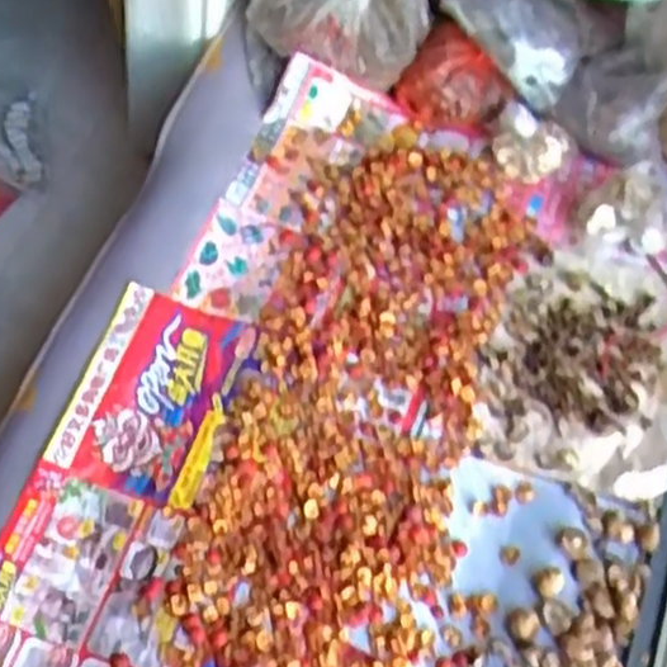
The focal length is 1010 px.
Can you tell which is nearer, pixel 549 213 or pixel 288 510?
pixel 288 510

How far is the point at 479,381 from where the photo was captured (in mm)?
1299

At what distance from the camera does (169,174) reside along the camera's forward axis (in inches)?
58.07

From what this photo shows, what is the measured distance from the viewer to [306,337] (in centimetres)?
132.7

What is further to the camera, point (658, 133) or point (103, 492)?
point (658, 133)

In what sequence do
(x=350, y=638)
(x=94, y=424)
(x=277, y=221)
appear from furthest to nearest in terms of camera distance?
(x=277, y=221) → (x=94, y=424) → (x=350, y=638)

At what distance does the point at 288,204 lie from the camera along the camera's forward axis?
144.7 cm

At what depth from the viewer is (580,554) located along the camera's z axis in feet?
3.928

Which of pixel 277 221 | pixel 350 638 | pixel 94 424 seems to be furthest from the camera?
pixel 277 221

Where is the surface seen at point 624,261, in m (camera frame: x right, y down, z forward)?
(0.400, -0.098, 1.416)

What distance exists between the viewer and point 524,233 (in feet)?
4.725

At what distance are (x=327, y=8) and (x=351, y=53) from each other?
0.245 ft

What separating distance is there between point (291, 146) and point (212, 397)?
42.4 cm

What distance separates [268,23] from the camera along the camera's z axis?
1.442 meters

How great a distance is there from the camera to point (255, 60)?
1485mm

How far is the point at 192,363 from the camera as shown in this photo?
1.321 m

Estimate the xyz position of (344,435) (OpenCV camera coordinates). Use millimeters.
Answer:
(13, 128, 1262)

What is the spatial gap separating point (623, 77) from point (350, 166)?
419 mm

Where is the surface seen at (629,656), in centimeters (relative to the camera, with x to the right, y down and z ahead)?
(33.1, 36.2, 114.0)

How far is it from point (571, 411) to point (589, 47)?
22.33 inches

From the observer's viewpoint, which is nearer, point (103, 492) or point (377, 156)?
point (103, 492)

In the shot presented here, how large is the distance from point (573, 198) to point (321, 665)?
2.425 ft

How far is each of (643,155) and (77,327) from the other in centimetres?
83.9
